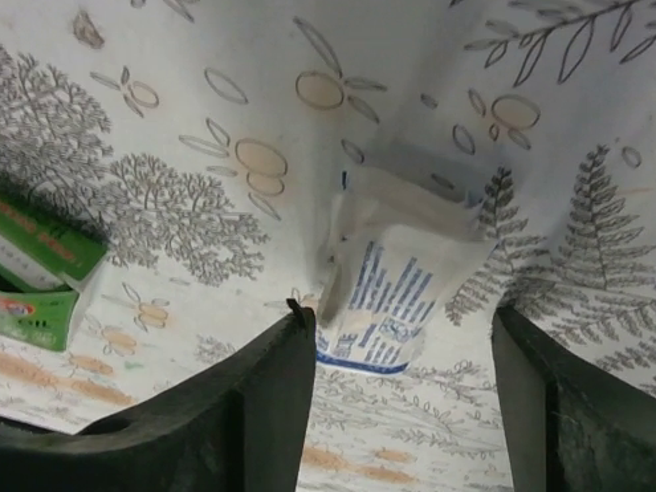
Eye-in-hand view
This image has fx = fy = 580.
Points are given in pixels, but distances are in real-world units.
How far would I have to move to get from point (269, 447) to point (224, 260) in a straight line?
64 mm.
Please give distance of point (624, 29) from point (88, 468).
82 mm.
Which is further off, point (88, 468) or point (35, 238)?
Point (35, 238).
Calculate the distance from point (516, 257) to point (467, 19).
59 mm.
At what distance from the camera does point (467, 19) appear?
82 mm.
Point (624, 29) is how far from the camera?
76 mm.
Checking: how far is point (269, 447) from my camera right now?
103 mm.
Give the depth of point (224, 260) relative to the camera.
157 mm.
